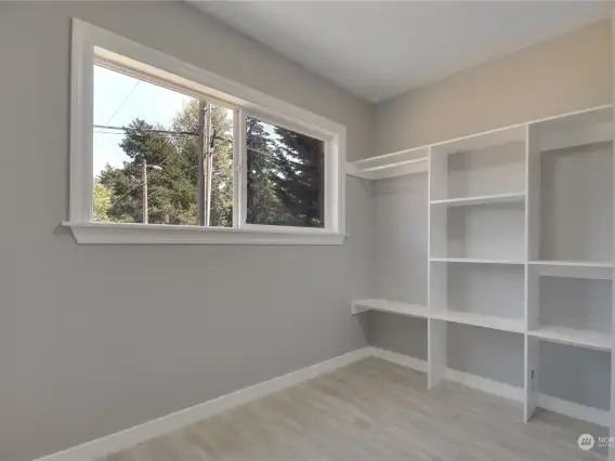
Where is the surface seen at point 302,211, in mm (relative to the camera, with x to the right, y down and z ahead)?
(-38, -154, 2897)

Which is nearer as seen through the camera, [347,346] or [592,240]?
[592,240]

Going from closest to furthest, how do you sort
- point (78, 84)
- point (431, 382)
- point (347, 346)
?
point (78, 84), point (431, 382), point (347, 346)

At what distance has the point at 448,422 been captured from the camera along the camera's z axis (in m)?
2.09

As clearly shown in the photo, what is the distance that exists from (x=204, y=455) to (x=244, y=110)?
6.73ft

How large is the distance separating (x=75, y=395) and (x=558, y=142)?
305 cm

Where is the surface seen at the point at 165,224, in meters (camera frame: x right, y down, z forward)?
(-0.81, -0.03, 2.04)

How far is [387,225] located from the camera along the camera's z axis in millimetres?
3261

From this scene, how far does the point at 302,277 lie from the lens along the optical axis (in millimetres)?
2725

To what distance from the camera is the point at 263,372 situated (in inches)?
96.9

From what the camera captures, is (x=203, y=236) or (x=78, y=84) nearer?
(x=78, y=84)

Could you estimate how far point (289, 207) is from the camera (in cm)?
280

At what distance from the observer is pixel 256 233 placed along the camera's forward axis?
2405mm

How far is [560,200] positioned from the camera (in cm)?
227

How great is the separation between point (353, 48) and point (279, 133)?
791 mm

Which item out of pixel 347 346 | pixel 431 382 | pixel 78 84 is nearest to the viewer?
pixel 78 84

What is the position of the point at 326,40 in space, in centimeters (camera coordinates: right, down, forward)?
(13, -126, 237)

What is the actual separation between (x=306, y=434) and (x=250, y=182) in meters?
1.62

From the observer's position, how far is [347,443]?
1.88m

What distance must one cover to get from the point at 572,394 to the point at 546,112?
1813mm

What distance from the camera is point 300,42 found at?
7.91ft

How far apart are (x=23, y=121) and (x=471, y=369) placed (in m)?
3.10
